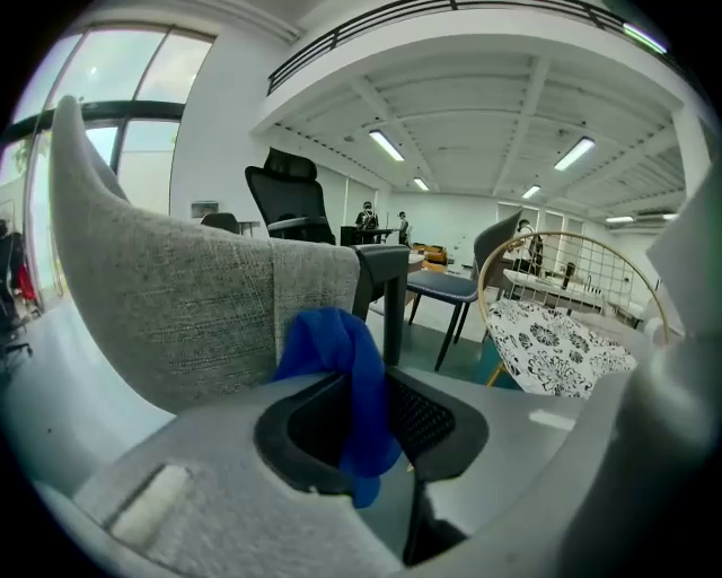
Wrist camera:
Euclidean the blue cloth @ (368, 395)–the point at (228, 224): 1.88 m.
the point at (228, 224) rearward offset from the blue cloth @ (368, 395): 1.23 m.
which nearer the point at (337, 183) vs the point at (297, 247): The point at (297, 247).
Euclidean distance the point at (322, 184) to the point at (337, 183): 0.56 m.
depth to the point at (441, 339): 1.07 m.
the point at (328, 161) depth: 3.46 m.
